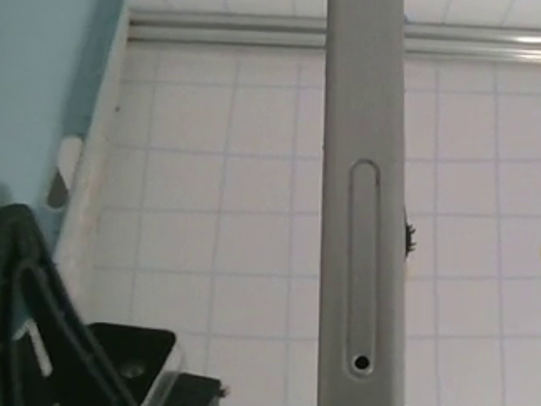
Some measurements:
> In terms of distance to the camera, which is greater: point (37, 30) or point (39, 363)?
point (39, 363)
> In terms of distance to the camera, which is greater: point (126, 333) or point (486, 329)?
point (486, 329)
> How far back from the lens is point (426, 231)? Answer in centimeters.
75
> From where this photo was taken, how far away is point (508, 126)? Answer in centimeters.
78
> depth of point (525, 174)
Answer in centimeters.
76
